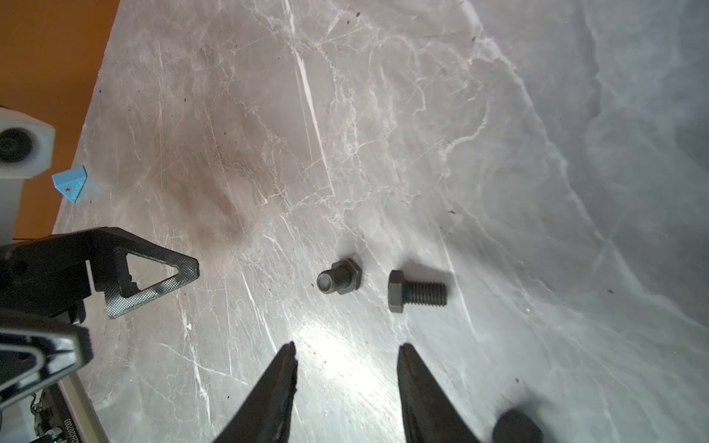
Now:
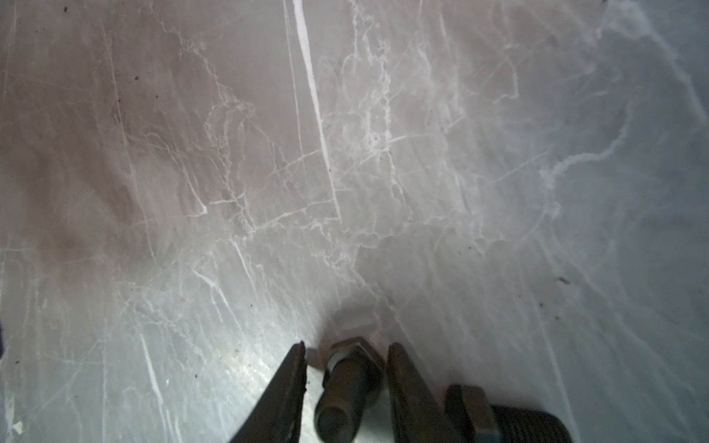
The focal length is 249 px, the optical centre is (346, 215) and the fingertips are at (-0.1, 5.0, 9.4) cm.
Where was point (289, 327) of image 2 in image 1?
[313, 257]
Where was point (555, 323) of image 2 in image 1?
[448, 236]
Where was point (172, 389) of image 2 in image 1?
[259, 297]
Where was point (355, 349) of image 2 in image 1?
[344, 262]
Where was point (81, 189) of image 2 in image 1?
[204, 200]
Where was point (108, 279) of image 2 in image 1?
[223, 245]
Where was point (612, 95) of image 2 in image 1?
[478, 98]
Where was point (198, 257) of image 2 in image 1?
[265, 227]
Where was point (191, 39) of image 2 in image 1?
[250, 106]
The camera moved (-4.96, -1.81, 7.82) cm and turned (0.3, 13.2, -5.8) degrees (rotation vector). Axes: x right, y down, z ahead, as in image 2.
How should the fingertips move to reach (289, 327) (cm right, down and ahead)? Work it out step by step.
Same point in image 1: (313, 257)
Lens distortion: small
With the camera's turn undone = (313, 257) rotated by (-0.3, -13.2, 5.8) degrees = (247, 254)
Parallax in y = 254 − 327 = -73 px
Pixels from centre = 254 − 215 = 39 px
Depth = (focal length × move down − pixels from centre × move ahead) / parallax = (249 × (-1.81) − 39 × 7.82) / (-73) = (-450.69 − 304.98) / (-73) = -755.67 / (-73) = 10.4 cm
Right of the camera ≈ -2.4 cm
Down from the camera ≈ 4.4 cm
Offset = (right, down, depth) − fingertips = (-2.4, 4.4, 10.4) − (-0.1, 5.0, 9.4) = (-2.3, -0.6, 1.0) cm
Would closing now pinch that exact spot? maybe
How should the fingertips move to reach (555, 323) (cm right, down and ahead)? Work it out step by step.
Same point in image 1: (448, 236)
Lens distortion: small
With the camera's turn undone = (448, 236) rotated by (-0.3, -13.2, 5.8) degrees = (383, 243)
Parallax in x = 383 − 555 = -172 px
Pixels from centre = 383 − 346 = 37 px
Depth = (focal length × move right − pixels from centre × move ahead) / parallax = (249 × (-4.96) − 37 × 7.82) / (-172) = (-1235.04 − 289.34) / (-172) = -1524.38 / (-172) = 8.9 cm
Right of the camera ≈ 7.5 cm
Down from the camera ≈ 3.6 cm
Offset = (right, down, depth) − fingertips = (7.5, 3.6, 8.9) − (-0.1, 5.0, 9.4) = (7.6, -1.4, -0.5) cm
Would closing now pinch that exact spot? no
